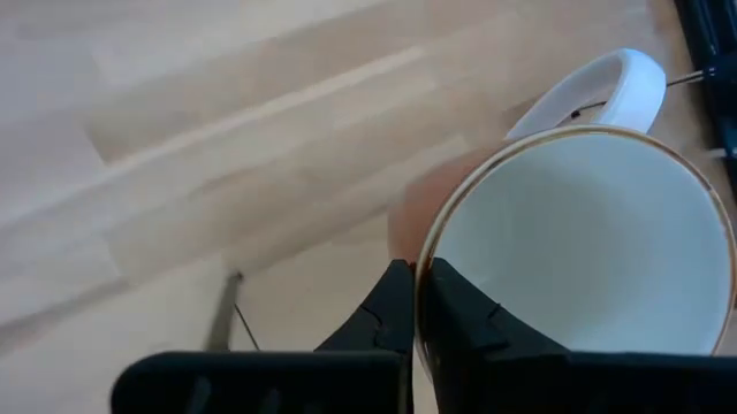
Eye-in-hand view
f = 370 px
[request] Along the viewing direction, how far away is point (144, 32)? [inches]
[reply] 11.2 inches
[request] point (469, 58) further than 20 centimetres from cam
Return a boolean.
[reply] true
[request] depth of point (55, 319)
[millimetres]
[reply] 268 millimetres
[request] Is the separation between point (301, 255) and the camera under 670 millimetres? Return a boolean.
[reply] true
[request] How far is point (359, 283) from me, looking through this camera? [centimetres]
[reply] 33.4 centimetres
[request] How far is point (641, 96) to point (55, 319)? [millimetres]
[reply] 368 millimetres
